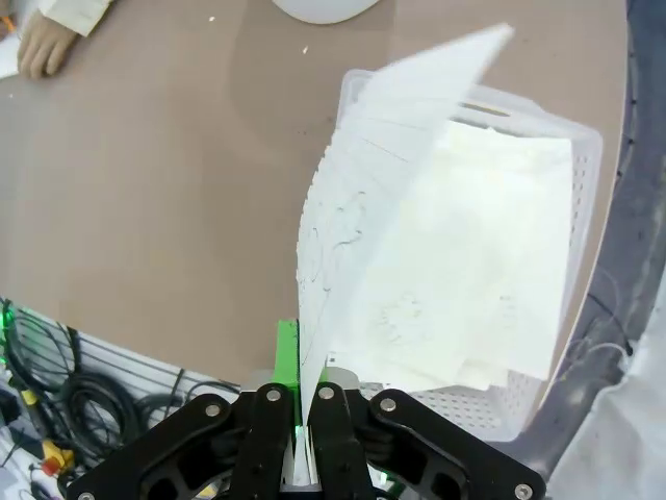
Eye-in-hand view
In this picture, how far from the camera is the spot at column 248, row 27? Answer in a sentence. The distance from the camera to the spot at column 248, row 27 is 31.5 cm.
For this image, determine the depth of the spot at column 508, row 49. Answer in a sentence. In camera coordinates, the spot at column 508, row 49 has a depth of 29.7 cm.
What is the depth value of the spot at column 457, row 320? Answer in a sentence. Seen from the camera, the spot at column 457, row 320 lies at a depth of 32.2 cm.
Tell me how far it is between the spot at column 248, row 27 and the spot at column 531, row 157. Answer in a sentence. The distance separating the spot at column 248, row 27 and the spot at column 531, row 157 is roughly 28.9 cm.
